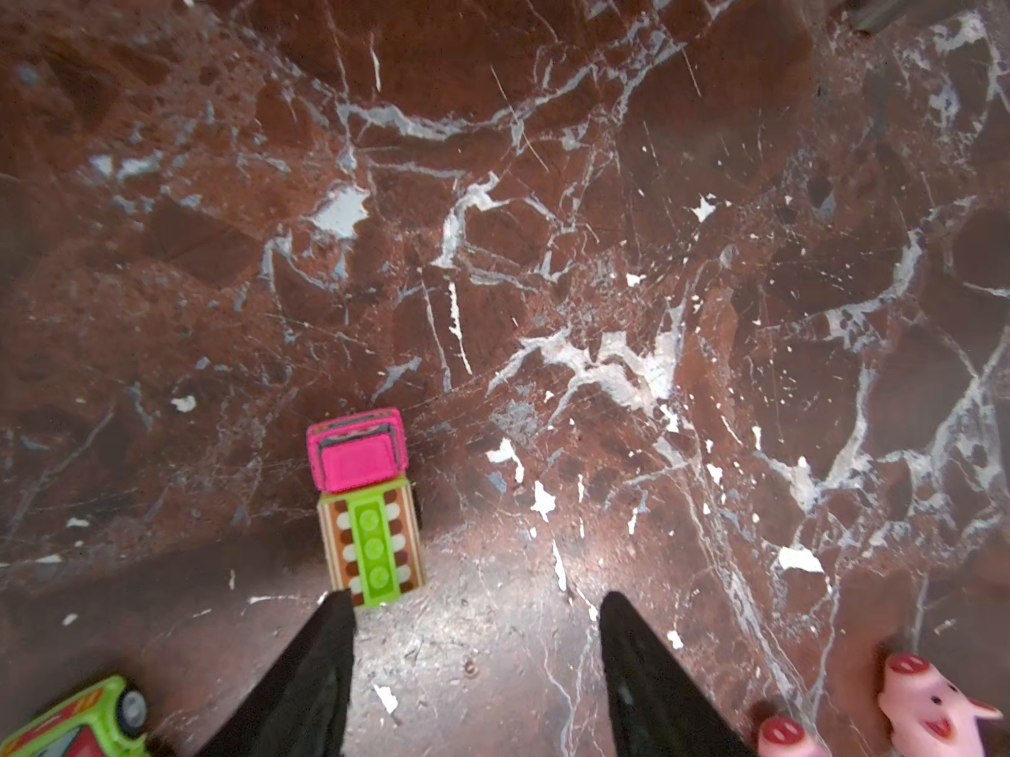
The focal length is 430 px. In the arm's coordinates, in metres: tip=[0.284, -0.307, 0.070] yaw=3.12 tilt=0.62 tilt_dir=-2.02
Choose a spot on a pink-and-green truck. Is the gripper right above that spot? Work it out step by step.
Pink-and-green truck: pixel (367, 506)
Spot straight below the gripper: (428, 544)
Offset right in the image ~ -0.023 m
Offset up in the image ~ 0.019 m
Image right, in the arm's axes = (cos(yaw), sin(yaw)) = (cos(3.12), sin(3.12)) = (-1.000, 0.022)
Image up, in the arm's axes = (-sin(yaw), cos(yaw)) = (-0.022, -1.000)
Move = offset right * image right + offset up * image up = -0.023 * (-1.000, 0.022) + 0.019 * (-0.022, -1.000) = (0.023, -0.020) m
New position = tip + move = (0.284, -0.307) + (0.023, -0.020) = (0.307, -0.327) m
Length of the move = sqrt(0.023**2 + (-0.020)**2) = 0.030 m
Lined up (within 0.02 m)? 0.030 >= 0.02, so no
